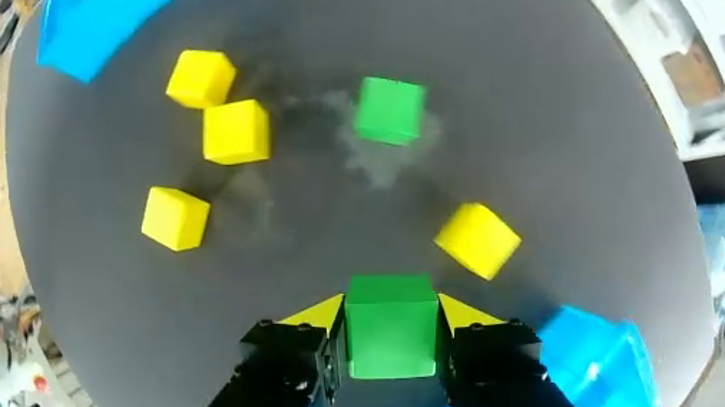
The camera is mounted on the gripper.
[INFO] the green cube located at (390, 310) z distance from camera: 3.5 in.
[INFO] the yellow cube located at (476, 238) breadth: 1.5 in.
[INFO] the yellow cube located at (476, 238) depth value: 5.9 in.
[INFO] range the green cube located at (390, 310) to the yellow cube located at (476, 238): 3.0 in.
